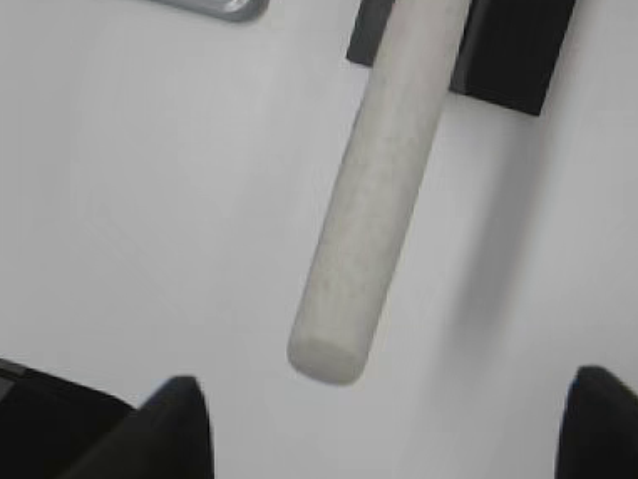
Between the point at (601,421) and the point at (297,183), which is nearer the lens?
The point at (601,421)

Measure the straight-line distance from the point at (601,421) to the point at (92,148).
28.3 centimetres

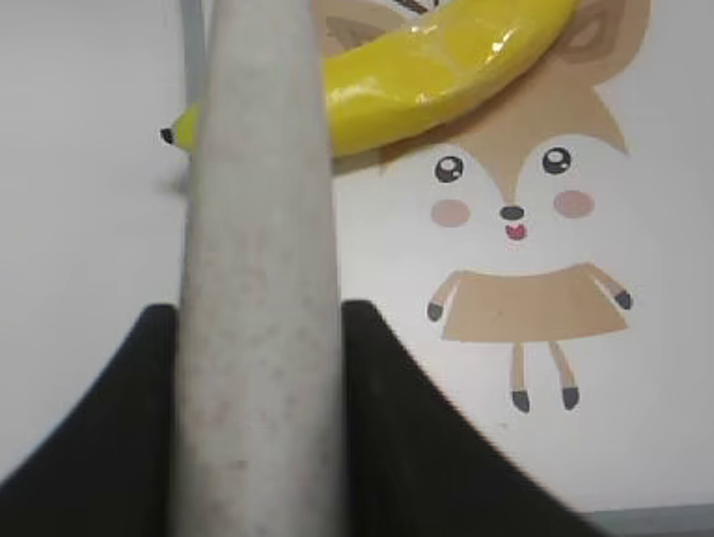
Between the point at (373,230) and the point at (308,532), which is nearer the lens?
The point at (308,532)

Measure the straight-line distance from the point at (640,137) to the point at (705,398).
9.2 centimetres

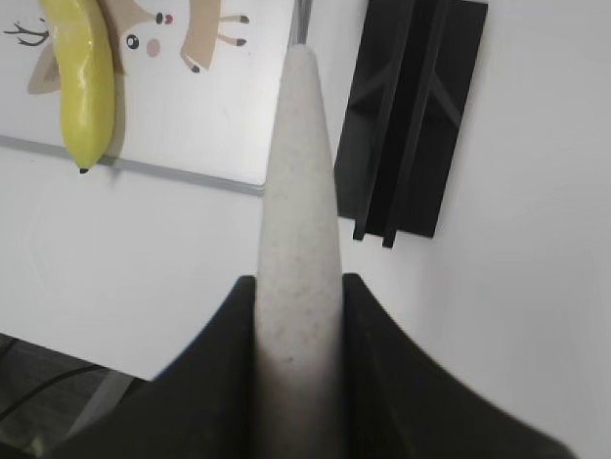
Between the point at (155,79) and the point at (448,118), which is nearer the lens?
The point at (448,118)

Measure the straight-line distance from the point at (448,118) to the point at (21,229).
33.8 centimetres

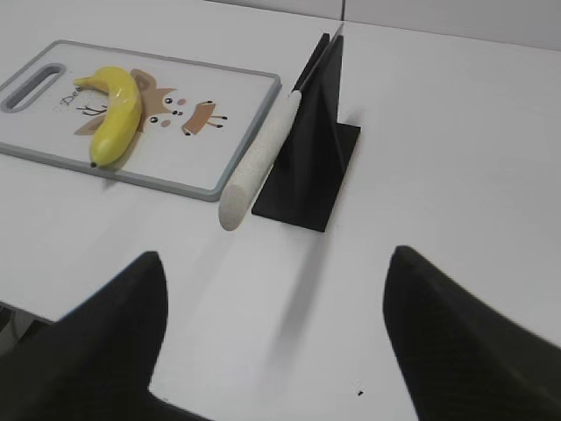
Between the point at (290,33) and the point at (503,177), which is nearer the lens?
The point at (503,177)

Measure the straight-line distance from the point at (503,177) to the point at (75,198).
45.1 centimetres

